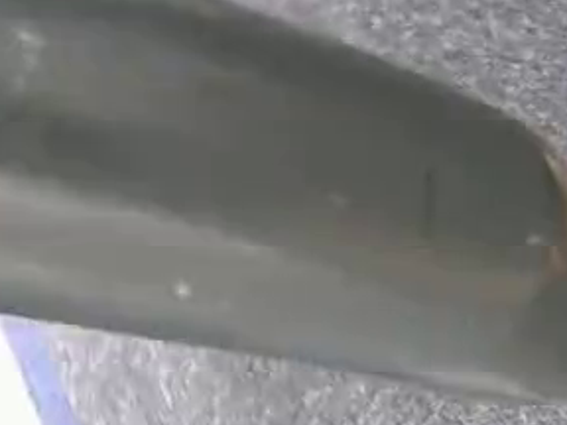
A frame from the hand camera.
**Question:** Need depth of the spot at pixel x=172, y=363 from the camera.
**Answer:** 1.369 m

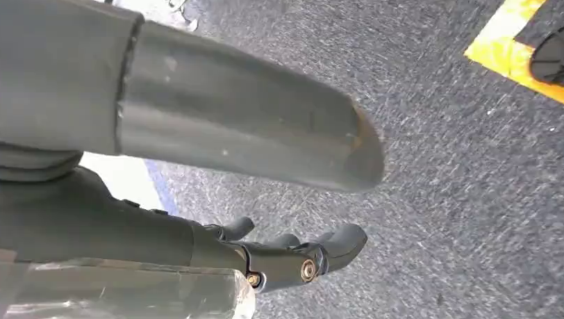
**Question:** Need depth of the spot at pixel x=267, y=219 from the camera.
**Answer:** 1.101 m

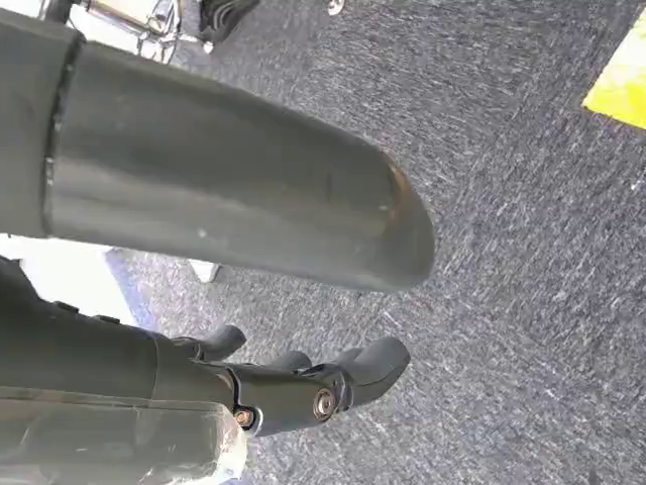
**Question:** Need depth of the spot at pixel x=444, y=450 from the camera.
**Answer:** 0.836 m

